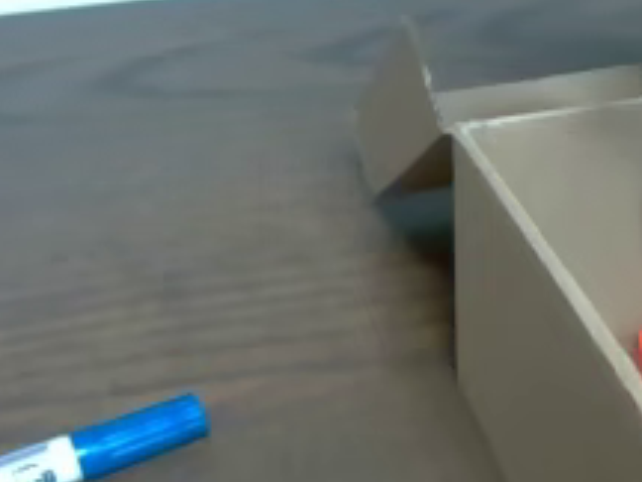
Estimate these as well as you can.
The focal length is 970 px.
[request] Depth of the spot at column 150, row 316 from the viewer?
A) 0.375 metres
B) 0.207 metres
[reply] A
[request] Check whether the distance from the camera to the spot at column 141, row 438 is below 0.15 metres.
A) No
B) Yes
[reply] A
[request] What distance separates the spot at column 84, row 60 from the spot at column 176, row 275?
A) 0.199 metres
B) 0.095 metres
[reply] A
